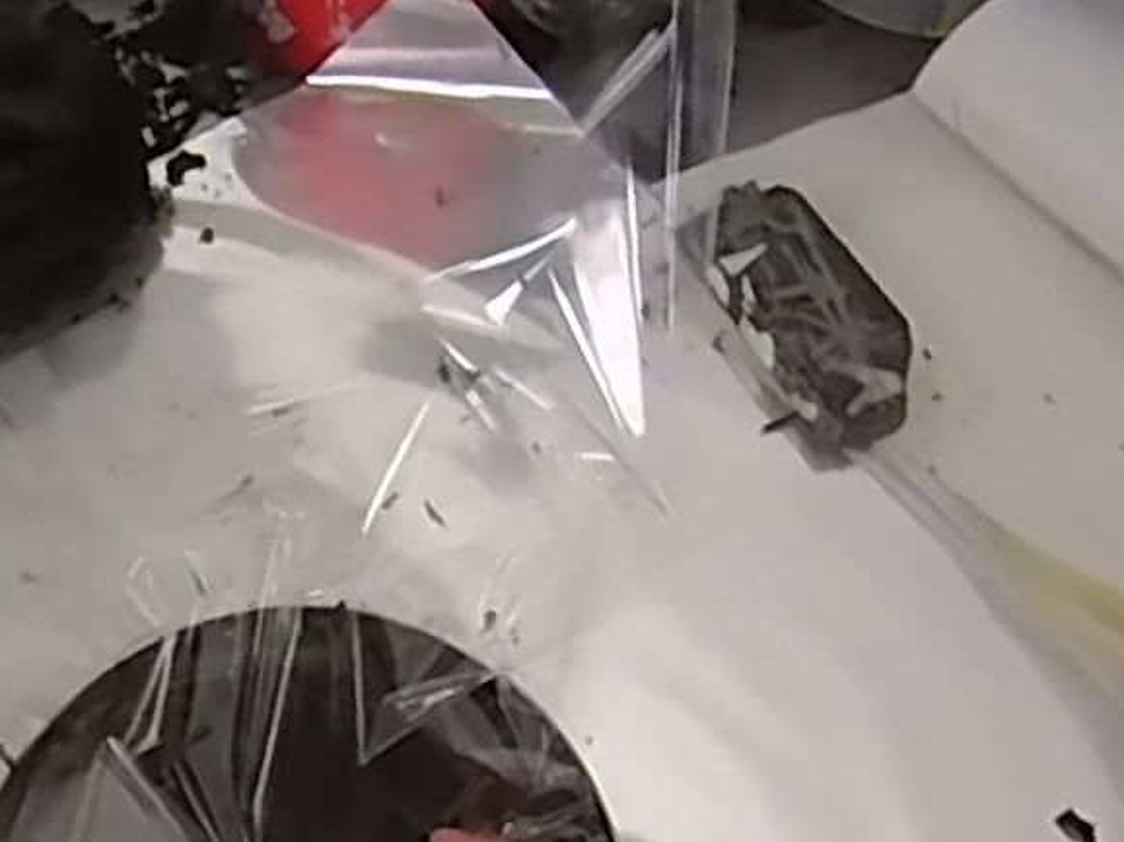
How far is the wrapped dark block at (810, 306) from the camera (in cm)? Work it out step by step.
Endpoints: (722, 189), (883, 441)
Actual span ~ 13.9 cm
Apparent span = sqrt((883 - 722)**2 + (441 - 189)**2) = 299 px
Focal length ~ 1240 px
Distance = focal length * actual span / apparent span = 1240 * 13.9 / 299 = 57.6 cm
